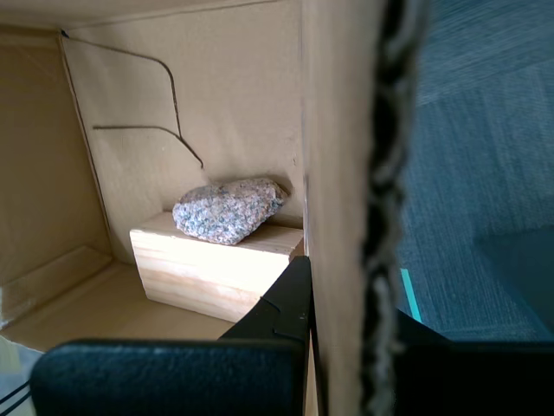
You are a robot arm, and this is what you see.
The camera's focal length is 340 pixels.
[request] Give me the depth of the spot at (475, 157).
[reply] It's roughly 0.182 meters from the lens.
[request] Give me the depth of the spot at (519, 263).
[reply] It's roughly 0.181 meters from the lens.
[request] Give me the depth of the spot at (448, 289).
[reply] It's roughly 0.198 meters from the lens.
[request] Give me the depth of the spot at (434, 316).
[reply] It's roughly 0.203 meters from the lens.
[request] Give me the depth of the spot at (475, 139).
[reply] It's roughly 0.180 meters from the lens.
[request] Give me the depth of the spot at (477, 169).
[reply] It's roughly 0.182 meters from the lens.
